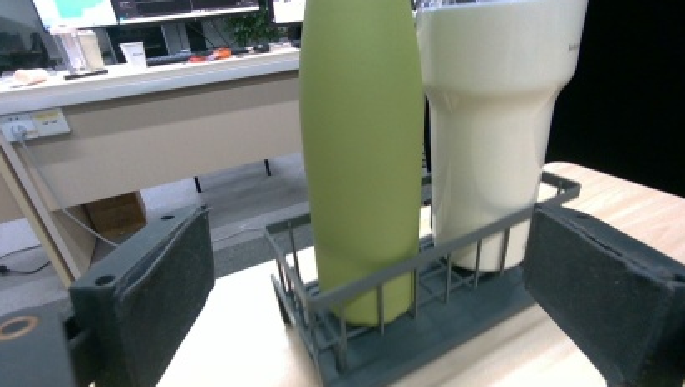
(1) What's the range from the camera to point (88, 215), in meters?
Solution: roughly 1.61 meters
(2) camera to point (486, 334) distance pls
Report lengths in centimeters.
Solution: roughly 29 centimeters
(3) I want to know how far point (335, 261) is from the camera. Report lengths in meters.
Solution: roughly 0.22 meters
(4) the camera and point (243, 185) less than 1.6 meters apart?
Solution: no
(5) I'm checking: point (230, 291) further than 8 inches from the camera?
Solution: yes
